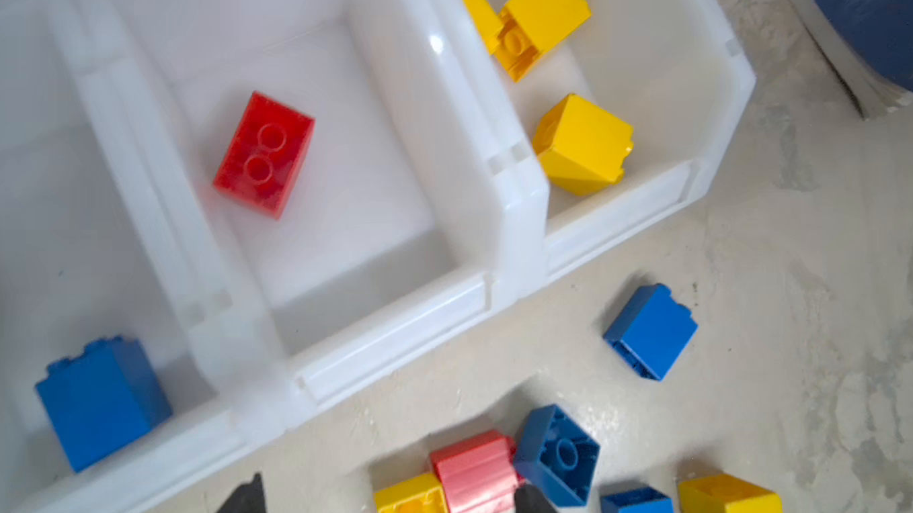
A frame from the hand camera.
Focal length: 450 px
If the blue brick at x=554, y=461 had been mistakenly moved to exactly where the blue lego at x=101, y=391 is, which way would it need to go back in the image, right or left?
=> Right.
If a cursor that belongs on the blue lego at x=101, y=391 sat on the red lego at x=259, y=170 instead, which way would it be off, right or left?
=> Right.
With the origin at the blue brick at x=554, y=461 and x increasing to the right in the image, is the red lego at x=259, y=170's x coordinate positive or negative?
=> Negative.
Reading the photo as a north-up map, which of the red lego at x=259, y=170 or the blue brick at x=554, y=461 would you reach first when walking in from its northern edge?
=> The red lego.
In a NumPy image array indexed as img[row, col] with row 0 at the top, is the row index of the red lego at x=259, y=170 smaller than that of the blue lego at x=101, y=391?
=> Yes.
